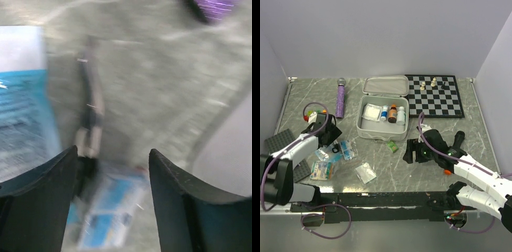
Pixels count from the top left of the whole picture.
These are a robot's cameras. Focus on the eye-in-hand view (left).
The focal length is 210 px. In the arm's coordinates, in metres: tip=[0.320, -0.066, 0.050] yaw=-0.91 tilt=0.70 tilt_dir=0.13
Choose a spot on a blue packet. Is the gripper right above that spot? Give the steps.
Blue packet: pixel (108, 210)
Going straight down, the gripper lands at: (98, 136)
Gap right in the picture ≈ 0.007 m
Gap up in the picture ≈ -0.076 m
Picture right, in the arm's axes = (cos(yaw), sin(yaw)) = (cos(-0.91), sin(-0.91)) = (0.614, -0.790)
Picture up, in the arm's axes = (-sin(yaw), cos(yaw)) = (0.790, 0.614)
Move = gap right × picture right + gap up × picture up = 0.007 × (0.614, -0.790) + (-0.076) × (0.790, 0.614) = (-0.056, -0.052) m
Goal = tip + move = (0.320, -0.066) + (-0.056, -0.052) = (0.264, -0.118) m
Distance to move = √((-0.056)² + (-0.052)²) = 0.076 m
Lined up (within 0.02 m)? 0.076 ≥ 0.02, so no
